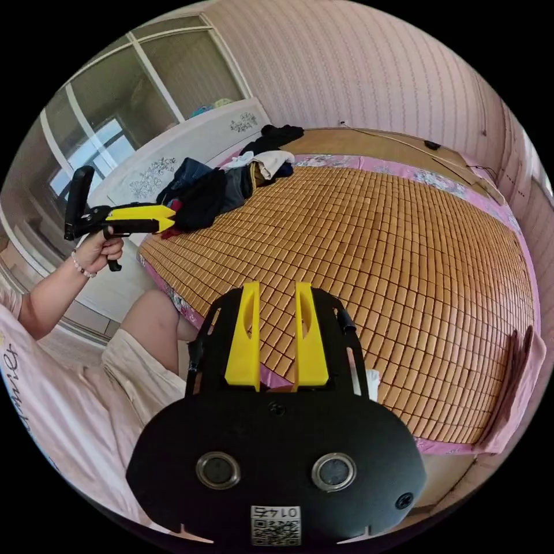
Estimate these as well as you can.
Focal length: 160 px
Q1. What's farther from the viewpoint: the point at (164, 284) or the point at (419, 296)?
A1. point at (164, 284)

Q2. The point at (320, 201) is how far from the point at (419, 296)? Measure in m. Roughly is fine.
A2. 0.48

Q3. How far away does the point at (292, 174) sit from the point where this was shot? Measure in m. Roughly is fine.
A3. 0.77

